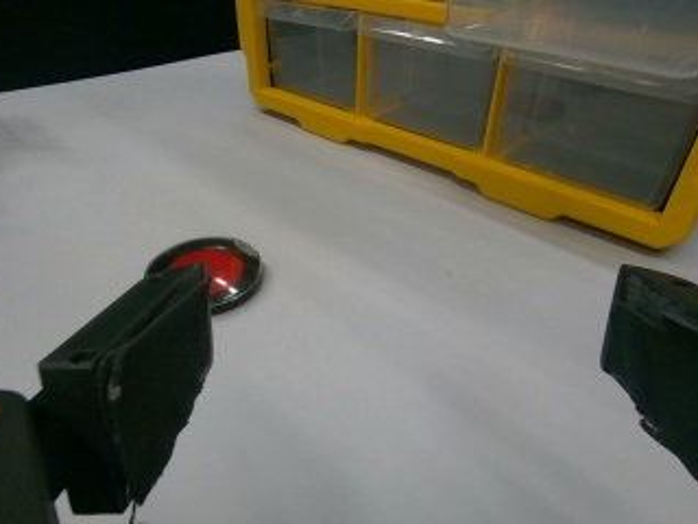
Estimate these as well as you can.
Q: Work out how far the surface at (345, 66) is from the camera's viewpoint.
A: About 39.6 cm from the camera.
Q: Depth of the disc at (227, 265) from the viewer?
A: The depth is 26.0 cm.
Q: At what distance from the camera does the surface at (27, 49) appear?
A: 56.0 cm or so.
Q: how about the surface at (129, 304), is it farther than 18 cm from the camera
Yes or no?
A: no
